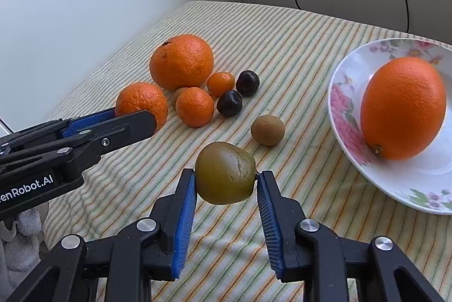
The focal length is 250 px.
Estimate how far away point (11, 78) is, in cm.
29.4
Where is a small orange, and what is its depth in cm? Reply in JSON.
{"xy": [194, 105], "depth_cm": 22.6}
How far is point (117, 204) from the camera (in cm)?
20.0
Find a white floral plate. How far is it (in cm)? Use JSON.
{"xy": [417, 183], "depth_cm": 12.7}
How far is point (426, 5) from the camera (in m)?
0.329
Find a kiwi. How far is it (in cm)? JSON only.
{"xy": [226, 170], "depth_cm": 11.2}
